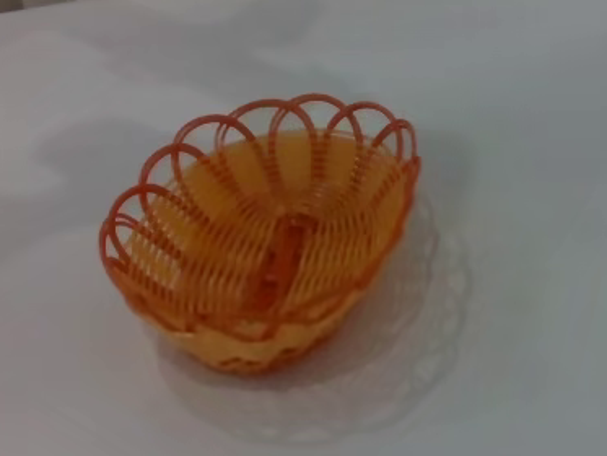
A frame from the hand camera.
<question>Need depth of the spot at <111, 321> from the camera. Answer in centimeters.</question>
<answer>42.2</answer>
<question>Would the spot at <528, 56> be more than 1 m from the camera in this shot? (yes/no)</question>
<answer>no</answer>
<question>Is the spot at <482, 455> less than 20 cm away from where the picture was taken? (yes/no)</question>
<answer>no</answer>
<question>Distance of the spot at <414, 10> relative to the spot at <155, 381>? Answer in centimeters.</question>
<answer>40.3</answer>
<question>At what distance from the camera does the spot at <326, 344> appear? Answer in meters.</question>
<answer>0.399</answer>
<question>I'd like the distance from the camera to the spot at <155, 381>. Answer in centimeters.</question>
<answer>38.7</answer>
